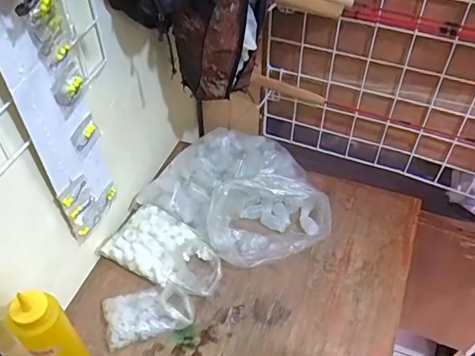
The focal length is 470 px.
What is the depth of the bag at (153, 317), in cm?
72.3
